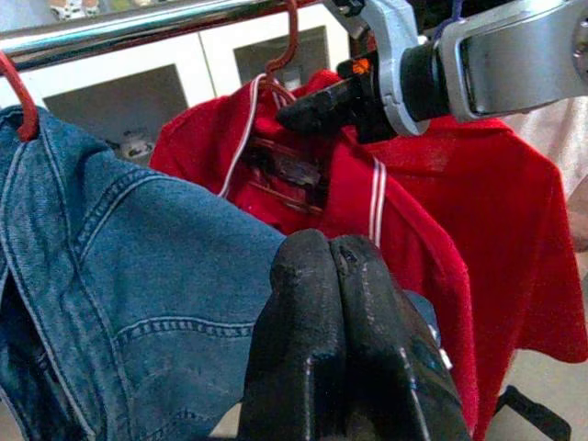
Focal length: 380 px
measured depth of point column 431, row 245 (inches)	11.9
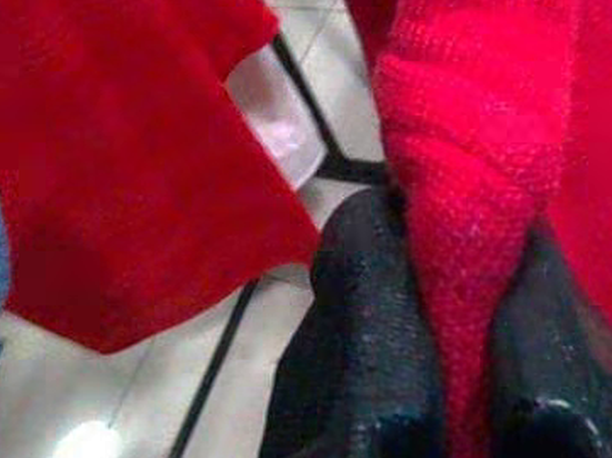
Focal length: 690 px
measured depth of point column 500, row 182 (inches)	2.6
